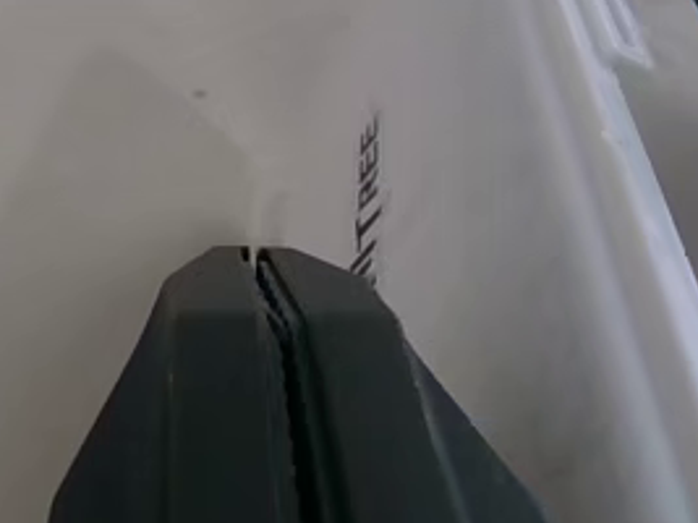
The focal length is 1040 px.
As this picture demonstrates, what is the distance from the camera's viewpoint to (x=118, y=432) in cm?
6.8

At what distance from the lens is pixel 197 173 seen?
228 millimetres

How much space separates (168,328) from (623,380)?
0.038 m

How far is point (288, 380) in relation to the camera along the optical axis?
0.248ft

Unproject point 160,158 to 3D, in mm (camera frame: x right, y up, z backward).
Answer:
(-42, 23, -227)

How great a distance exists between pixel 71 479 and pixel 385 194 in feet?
0.318

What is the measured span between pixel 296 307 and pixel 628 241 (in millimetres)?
35

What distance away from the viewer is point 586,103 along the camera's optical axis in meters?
0.117

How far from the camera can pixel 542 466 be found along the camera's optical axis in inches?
3.71

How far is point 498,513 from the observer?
72 millimetres

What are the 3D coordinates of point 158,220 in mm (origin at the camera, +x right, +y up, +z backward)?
(-40, 8, -210)

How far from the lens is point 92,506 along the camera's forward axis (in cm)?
6.3

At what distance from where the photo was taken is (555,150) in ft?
0.371

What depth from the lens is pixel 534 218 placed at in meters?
0.111

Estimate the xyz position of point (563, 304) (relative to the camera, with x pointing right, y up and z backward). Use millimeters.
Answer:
(19, -4, -100)

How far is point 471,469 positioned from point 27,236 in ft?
0.445
